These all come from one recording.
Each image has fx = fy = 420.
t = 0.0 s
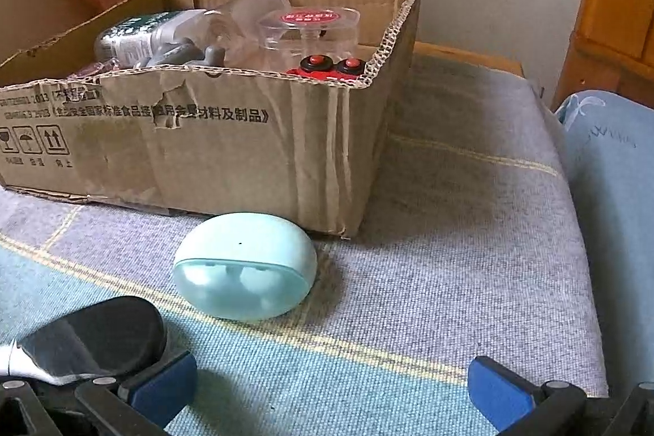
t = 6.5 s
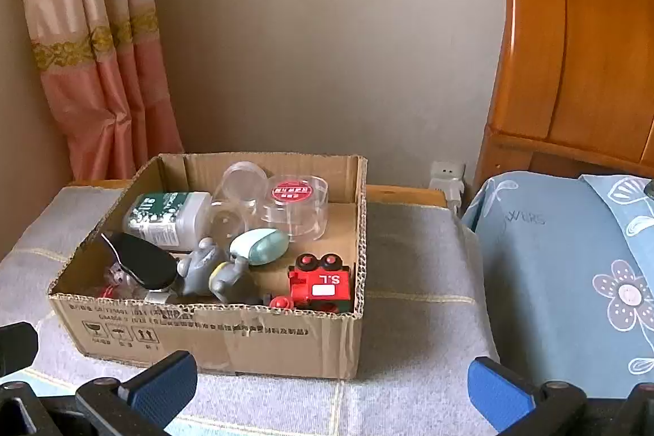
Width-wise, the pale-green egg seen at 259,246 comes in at 0.036 metres.
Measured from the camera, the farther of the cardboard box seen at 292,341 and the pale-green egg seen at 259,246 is the pale-green egg.
